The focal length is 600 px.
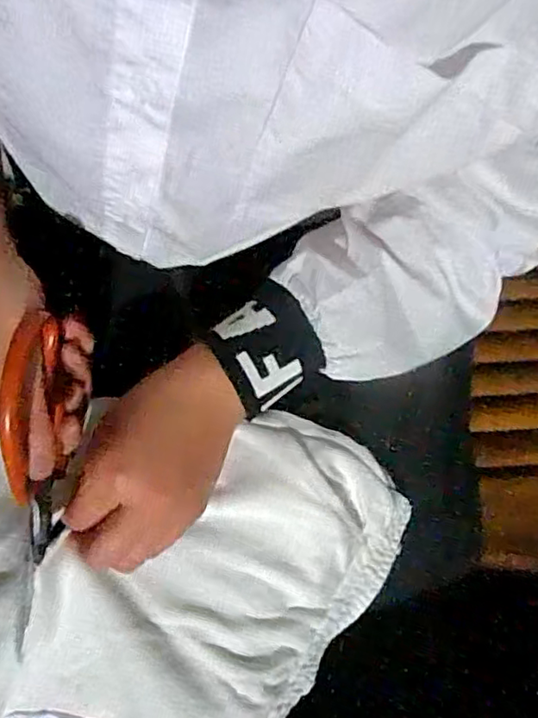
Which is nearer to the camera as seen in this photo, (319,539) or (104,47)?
(104,47)

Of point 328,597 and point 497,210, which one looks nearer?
point 497,210

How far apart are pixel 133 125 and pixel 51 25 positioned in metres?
0.051

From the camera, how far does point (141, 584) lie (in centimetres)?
37.2

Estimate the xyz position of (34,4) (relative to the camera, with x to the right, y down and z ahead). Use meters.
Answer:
(-0.091, -0.134, 0.239)

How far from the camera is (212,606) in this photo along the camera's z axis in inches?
15.40

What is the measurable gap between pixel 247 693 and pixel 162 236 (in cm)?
30.3

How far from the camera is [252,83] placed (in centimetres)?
26.0

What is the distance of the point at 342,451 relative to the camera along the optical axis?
0.417 metres

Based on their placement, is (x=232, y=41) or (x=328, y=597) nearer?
(x=232, y=41)

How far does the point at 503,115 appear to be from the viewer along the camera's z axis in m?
0.262

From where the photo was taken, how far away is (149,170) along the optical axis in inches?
12.00

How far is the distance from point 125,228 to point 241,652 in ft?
0.943

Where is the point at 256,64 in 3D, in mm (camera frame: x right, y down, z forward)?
(-6, -117, 255)

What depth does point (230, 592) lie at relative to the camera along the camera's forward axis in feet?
1.294

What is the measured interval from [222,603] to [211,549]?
0.130 ft

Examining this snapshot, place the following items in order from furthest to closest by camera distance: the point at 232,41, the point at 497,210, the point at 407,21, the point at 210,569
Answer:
the point at 210,569 > the point at 497,210 > the point at 232,41 > the point at 407,21

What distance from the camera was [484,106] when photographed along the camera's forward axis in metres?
0.262

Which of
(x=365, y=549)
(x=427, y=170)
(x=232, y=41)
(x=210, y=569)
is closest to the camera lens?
(x=232, y=41)

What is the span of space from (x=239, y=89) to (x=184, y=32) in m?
0.030

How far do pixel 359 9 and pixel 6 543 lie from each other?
1.109ft

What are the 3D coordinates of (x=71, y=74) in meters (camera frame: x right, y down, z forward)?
(-0.085, -0.119, 0.264)

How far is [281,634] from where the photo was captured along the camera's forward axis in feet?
1.334
